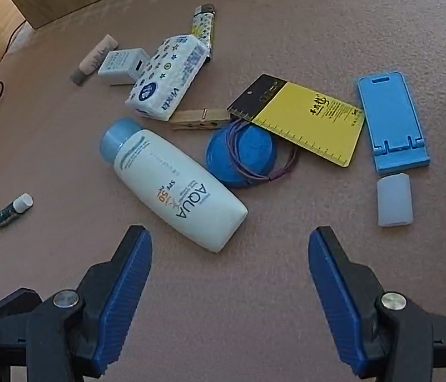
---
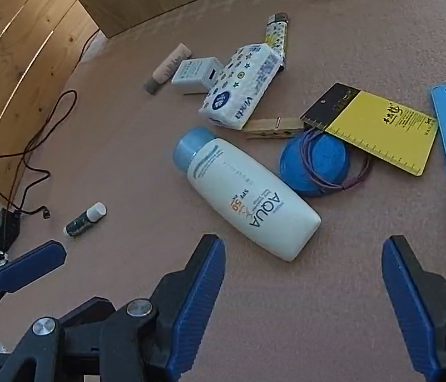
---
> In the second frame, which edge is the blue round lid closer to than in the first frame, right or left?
Right
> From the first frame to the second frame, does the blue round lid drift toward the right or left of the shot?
Right
